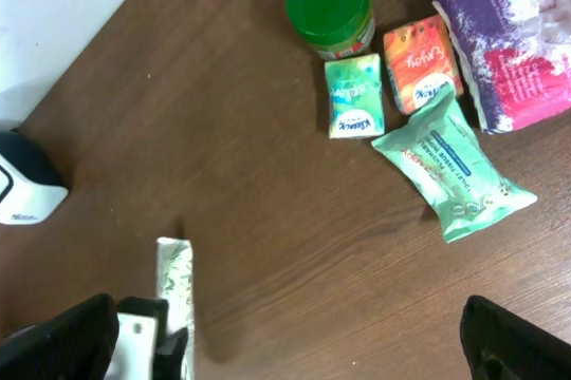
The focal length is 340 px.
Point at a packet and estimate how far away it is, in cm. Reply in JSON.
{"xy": [473, 196], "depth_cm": 29.0}
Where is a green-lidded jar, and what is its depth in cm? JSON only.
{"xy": [334, 22], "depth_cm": 26.9}
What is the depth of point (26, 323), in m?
0.543
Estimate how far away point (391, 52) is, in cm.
31.5
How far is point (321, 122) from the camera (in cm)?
36.6
